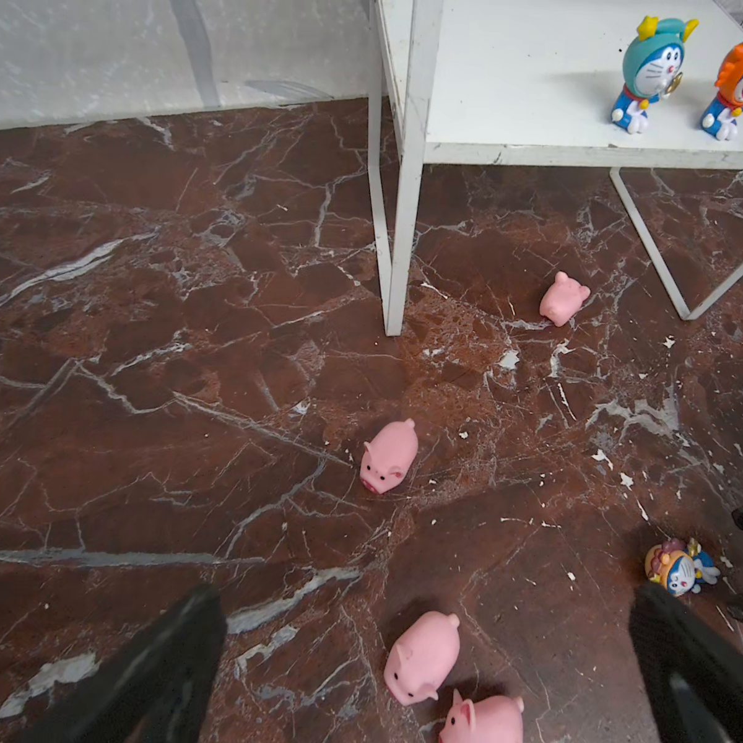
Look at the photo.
Prompt: As the camera sees it, are both 'the gripper isn't right of the teal-hooded blue cartoon figurine' and 'the teal-hooded blue cartoon figurine isn't left of the gripper' true?
Response: yes

Prompt: From the camera's point of view, which way should the gripper move to reach the teal-hooded blue cartoon figurine, right or left?
Response: right

